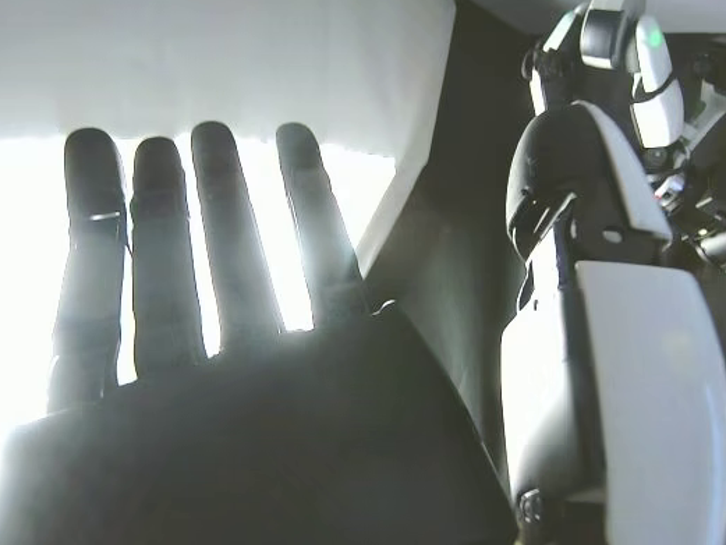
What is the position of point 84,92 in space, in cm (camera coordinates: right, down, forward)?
(-25.4, -16.4, 39.1)

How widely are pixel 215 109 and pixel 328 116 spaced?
0.540 ft

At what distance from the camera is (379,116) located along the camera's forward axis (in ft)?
2.180

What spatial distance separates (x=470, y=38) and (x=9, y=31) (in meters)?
0.671

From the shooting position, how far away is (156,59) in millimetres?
428

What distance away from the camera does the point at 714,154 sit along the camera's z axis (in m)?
0.786

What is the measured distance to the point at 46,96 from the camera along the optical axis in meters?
0.371

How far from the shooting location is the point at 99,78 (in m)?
0.397

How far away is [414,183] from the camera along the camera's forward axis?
0.769 m

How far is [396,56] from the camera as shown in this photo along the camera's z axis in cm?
65.7

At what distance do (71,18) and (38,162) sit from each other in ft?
0.421

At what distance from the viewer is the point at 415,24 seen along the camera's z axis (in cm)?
66.8

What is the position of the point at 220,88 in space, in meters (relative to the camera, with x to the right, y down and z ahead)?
(-0.156, -0.202, 0.482)

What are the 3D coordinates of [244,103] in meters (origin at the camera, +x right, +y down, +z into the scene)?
(-0.136, -0.193, 0.507)

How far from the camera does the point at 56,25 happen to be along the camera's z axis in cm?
36.1

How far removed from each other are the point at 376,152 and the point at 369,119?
5.2 cm
